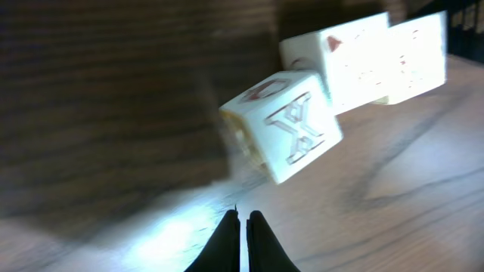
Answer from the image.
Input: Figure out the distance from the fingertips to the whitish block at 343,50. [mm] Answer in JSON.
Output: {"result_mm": 75}
